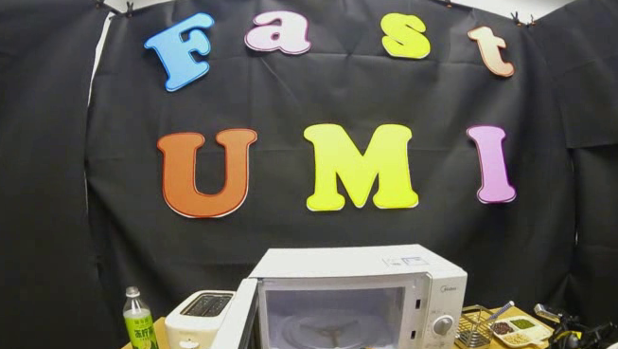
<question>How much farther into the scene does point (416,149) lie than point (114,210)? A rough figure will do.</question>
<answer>16 centimeters</answer>
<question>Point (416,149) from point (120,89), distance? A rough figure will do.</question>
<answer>98 centimeters</answer>
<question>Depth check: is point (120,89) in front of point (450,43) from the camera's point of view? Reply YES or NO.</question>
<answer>YES</answer>
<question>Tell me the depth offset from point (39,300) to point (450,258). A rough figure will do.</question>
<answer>35 centimeters</answer>
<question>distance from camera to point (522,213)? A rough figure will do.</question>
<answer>87 centimeters</answer>
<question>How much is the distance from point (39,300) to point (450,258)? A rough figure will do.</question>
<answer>122 centimeters</answer>
